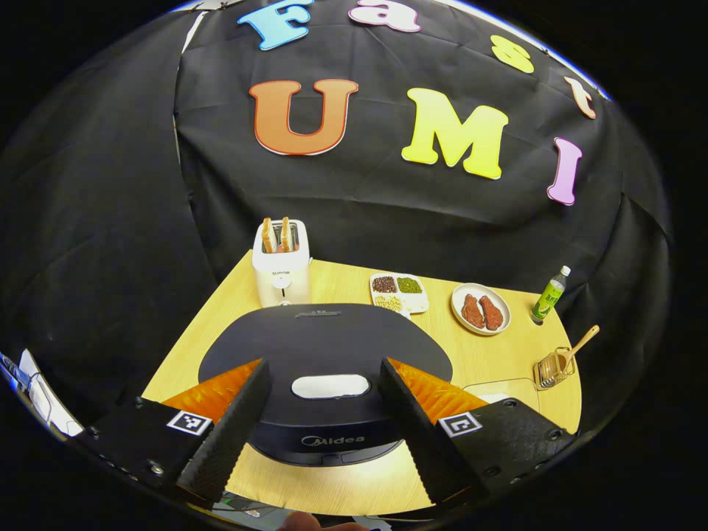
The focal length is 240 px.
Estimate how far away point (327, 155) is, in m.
0.578
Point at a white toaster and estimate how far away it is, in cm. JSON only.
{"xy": [281, 264], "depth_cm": 41.5}
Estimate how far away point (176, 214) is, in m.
0.620
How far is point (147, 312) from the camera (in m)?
0.597
